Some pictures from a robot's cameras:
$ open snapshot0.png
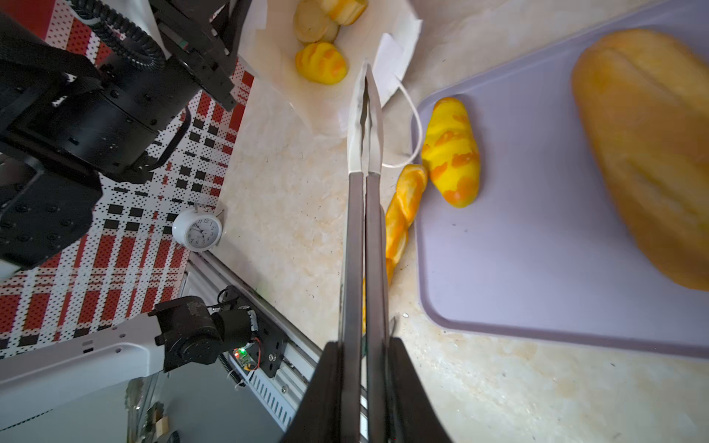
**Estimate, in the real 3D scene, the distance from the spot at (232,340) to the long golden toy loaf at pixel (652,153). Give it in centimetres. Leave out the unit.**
53.1

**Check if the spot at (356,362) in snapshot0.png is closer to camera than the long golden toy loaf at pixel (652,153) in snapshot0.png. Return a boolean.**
True

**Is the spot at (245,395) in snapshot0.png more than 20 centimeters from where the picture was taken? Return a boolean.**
True

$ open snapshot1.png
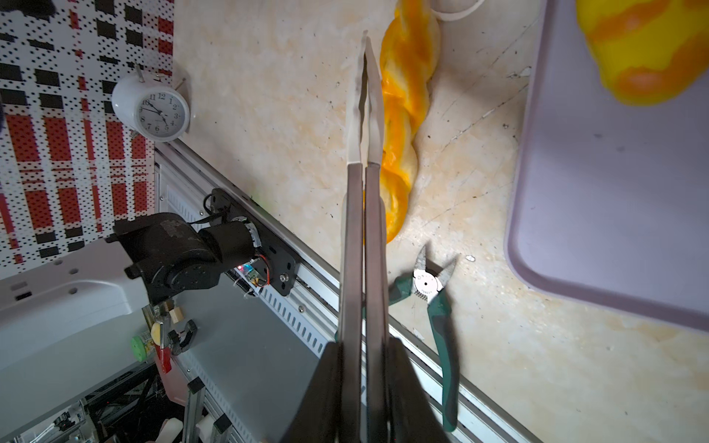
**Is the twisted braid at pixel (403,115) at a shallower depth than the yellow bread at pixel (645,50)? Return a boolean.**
False

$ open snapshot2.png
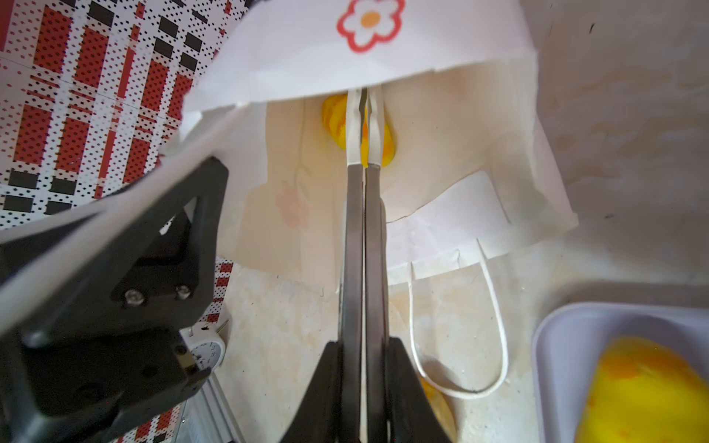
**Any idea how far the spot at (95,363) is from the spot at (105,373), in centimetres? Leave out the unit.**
0.5

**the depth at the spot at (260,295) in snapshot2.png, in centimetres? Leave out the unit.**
40.4

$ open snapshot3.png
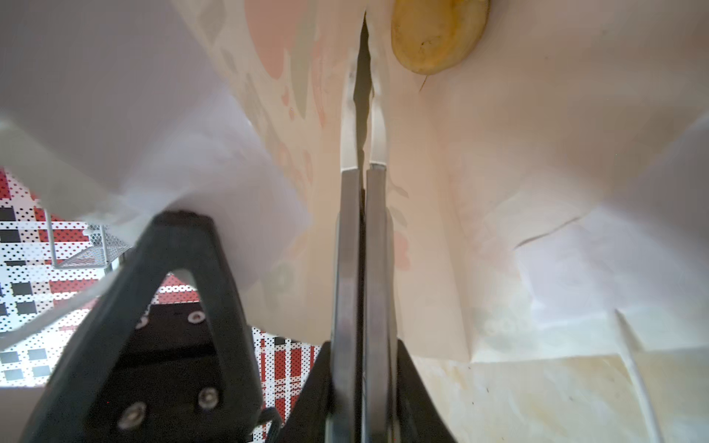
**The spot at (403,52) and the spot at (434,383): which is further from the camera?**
spot at (434,383)

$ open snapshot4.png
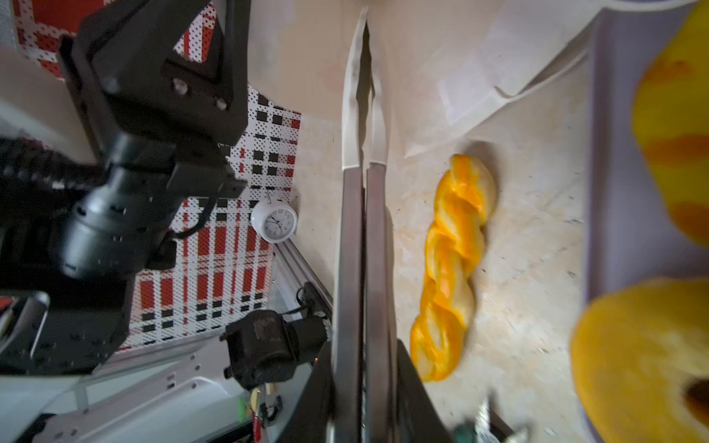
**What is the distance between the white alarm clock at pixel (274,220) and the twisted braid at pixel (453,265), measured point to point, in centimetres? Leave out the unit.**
39.6

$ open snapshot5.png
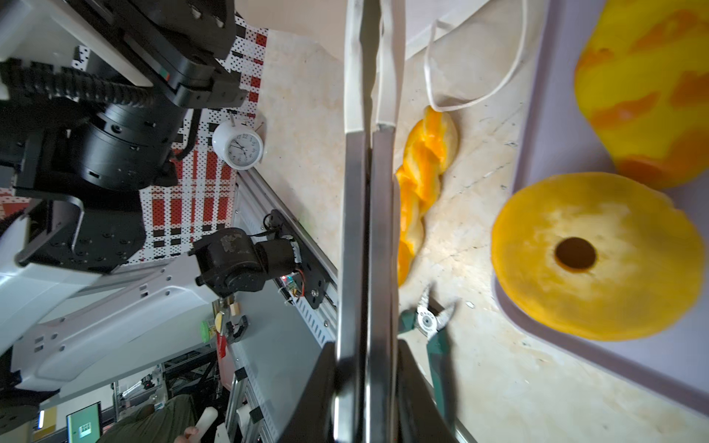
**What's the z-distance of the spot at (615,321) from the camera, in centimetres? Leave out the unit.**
13.3

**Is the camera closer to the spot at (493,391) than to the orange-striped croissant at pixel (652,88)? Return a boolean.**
False

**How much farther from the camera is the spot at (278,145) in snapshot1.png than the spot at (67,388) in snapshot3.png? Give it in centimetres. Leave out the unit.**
25.1

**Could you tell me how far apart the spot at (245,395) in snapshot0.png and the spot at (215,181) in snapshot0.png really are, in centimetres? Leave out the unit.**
47.3

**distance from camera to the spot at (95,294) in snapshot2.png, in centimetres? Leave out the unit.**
9.1

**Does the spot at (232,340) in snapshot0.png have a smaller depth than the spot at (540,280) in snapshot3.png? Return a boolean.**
False

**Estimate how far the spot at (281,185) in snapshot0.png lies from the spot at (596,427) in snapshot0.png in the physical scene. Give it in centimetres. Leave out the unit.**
49.6

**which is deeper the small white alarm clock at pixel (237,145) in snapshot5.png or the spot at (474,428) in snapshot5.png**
small white alarm clock at pixel (237,145) in snapshot5.png

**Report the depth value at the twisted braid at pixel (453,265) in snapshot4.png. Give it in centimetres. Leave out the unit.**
20.5

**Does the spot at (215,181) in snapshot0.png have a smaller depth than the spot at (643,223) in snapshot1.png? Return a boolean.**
False

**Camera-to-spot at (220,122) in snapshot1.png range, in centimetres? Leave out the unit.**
37.7

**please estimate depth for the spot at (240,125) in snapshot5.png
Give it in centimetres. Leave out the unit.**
48.4

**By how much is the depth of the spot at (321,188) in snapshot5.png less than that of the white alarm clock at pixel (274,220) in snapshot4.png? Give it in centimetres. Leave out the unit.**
12.0

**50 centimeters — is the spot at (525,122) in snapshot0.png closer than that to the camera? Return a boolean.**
True

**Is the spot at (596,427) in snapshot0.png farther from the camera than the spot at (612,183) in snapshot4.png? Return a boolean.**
True

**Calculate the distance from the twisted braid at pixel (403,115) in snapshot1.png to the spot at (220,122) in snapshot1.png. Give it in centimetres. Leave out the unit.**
30.6

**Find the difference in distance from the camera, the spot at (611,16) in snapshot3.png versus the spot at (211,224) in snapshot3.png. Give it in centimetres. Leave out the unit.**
3.7

